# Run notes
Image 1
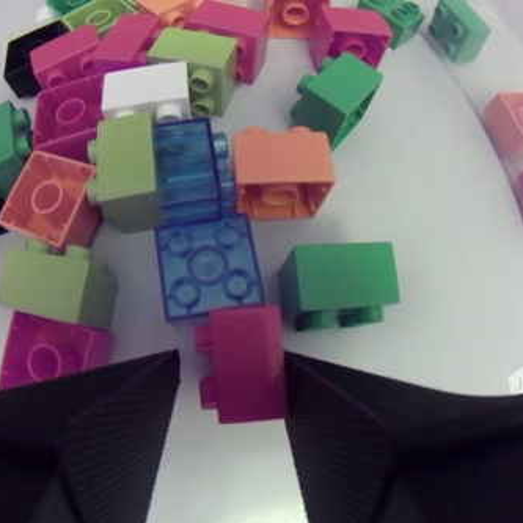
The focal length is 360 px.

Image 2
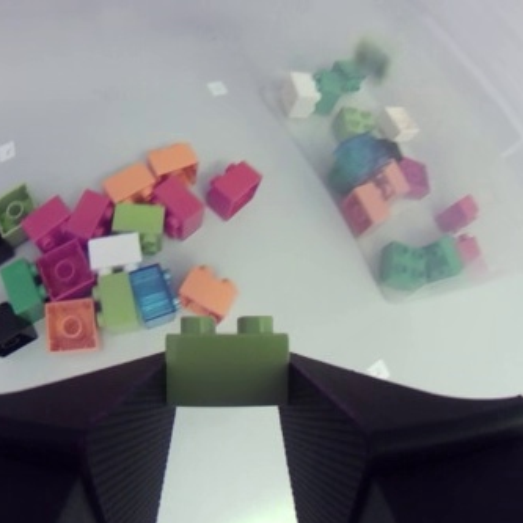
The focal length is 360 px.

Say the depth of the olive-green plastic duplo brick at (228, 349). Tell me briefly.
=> Estimated at 3.6 in.
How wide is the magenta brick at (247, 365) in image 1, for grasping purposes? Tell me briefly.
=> Somewhere near 0.8 in.
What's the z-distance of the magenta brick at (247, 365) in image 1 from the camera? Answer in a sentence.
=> I'd estimate 3.6 in.
